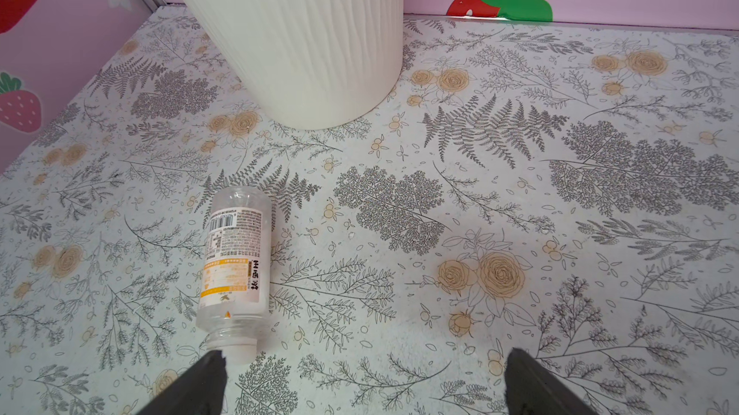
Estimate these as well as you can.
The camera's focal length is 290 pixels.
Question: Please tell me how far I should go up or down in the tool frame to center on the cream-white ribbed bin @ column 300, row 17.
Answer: 110 millimeters up

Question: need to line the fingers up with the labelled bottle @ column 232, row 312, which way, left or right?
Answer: Left

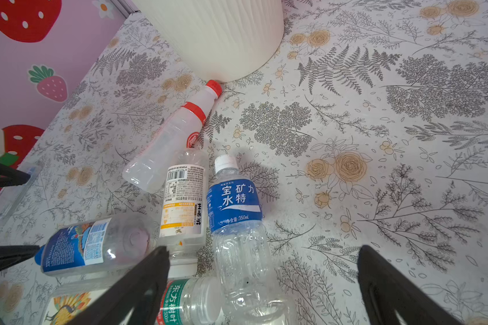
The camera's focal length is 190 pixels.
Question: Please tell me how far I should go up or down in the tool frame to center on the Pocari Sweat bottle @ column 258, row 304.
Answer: 112 millimeters down

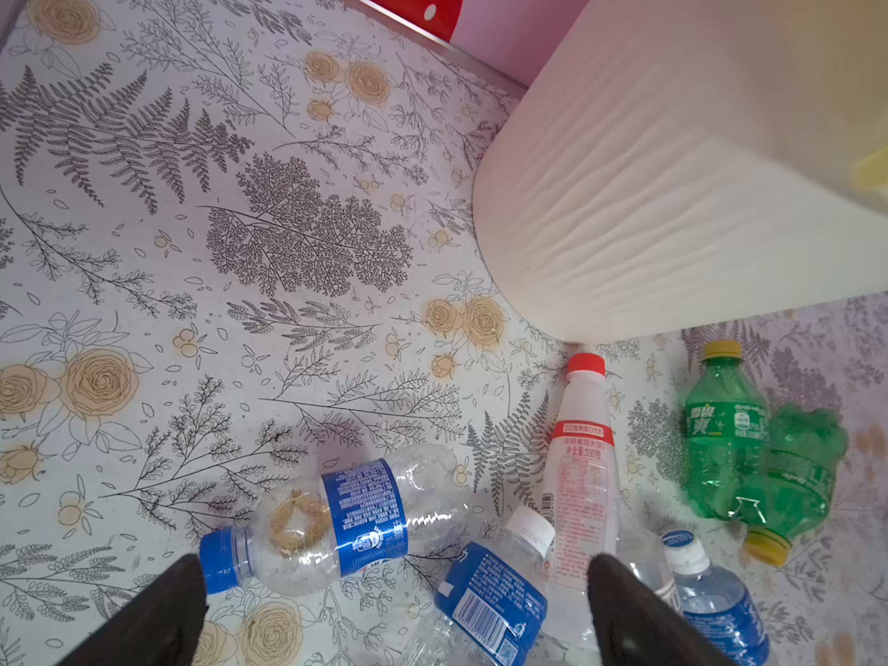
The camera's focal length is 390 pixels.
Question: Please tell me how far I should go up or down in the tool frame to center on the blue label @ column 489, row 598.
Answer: 151 millimeters down

